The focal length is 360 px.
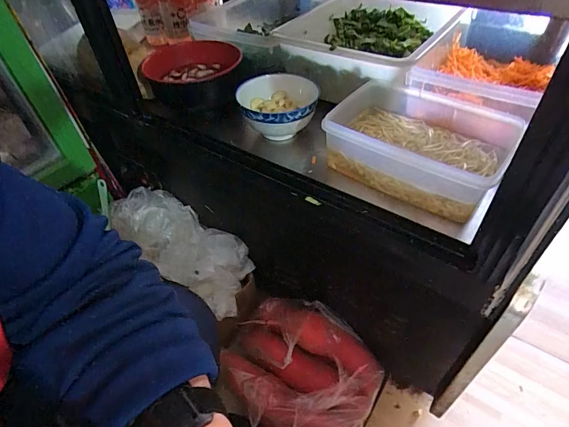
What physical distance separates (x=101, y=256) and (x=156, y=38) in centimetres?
75.1

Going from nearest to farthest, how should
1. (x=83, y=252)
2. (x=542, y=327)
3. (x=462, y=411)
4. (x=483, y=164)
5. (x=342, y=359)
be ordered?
1. (x=83, y=252)
2. (x=483, y=164)
3. (x=342, y=359)
4. (x=462, y=411)
5. (x=542, y=327)

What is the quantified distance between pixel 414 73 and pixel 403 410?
23.30 inches

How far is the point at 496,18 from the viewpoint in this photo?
25.51 inches

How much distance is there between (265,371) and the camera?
604mm

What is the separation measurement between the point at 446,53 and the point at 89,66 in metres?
0.654

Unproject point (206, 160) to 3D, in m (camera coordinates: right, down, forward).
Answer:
(-0.125, -0.085, 0.577)

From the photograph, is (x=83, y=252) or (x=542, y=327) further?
(x=542, y=327)

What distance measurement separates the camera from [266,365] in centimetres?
61.2

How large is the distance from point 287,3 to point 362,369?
2.511 ft

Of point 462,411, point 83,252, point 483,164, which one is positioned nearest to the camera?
point 83,252

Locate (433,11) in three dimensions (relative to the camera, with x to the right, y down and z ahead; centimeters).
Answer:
(28.4, -38.5, 68.2)

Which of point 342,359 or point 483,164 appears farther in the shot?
point 342,359

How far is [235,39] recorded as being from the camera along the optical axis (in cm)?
63.4

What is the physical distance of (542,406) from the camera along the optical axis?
661mm

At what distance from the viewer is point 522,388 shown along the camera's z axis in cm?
68.1

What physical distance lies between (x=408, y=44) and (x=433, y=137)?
25.2 cm

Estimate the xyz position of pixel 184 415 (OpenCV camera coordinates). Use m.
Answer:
(-0.062, 0.126, 0.223)

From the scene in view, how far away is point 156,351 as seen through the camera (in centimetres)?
24.4

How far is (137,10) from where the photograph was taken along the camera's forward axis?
904 mm

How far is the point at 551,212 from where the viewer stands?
27.7 cm

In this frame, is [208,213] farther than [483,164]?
Yes

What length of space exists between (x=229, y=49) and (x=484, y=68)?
0.464 m
